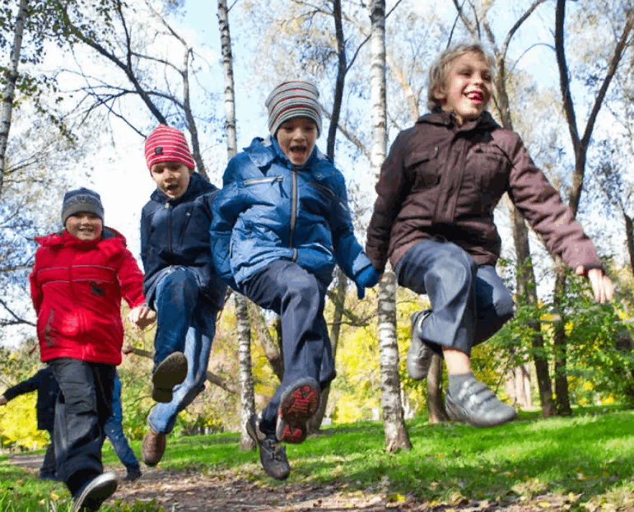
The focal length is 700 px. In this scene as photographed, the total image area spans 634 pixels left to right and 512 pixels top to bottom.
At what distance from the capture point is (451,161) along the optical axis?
3.14 m

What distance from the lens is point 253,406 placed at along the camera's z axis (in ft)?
43.4

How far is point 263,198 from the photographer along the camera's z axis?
12.1 feet

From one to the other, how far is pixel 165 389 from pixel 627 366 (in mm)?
13708

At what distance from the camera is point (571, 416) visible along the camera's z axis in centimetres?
1691

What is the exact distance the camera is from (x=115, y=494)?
869 cm

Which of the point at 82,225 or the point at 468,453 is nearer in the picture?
the point at 82,225

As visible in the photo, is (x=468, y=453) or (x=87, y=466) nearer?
(x=87, y=466)

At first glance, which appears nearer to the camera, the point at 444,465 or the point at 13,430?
the point at 444,465

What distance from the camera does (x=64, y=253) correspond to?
4629 millimetres

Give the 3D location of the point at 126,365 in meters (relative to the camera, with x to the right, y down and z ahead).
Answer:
(-7.41, 4.24, 27.11)

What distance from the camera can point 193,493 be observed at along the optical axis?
8.98 metres

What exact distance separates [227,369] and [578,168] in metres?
18.7

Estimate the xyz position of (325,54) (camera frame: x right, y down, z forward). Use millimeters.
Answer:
(202, -4711, 16328)

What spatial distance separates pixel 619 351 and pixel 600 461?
27.6ft

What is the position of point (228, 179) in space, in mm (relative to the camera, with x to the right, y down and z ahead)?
(-499, -429, 3934)

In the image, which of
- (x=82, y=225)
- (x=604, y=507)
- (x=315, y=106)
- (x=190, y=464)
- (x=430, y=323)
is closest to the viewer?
(x=430, y=323)

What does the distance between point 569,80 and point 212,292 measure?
13903mm

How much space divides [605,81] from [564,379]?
7.17m

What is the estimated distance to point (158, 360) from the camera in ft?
13.2

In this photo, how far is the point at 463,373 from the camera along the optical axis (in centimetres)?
287

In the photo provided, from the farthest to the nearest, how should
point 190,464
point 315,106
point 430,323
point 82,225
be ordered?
point 190,464, point 82,225, point 315,106, point 430,323

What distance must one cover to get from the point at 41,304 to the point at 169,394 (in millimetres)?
1227
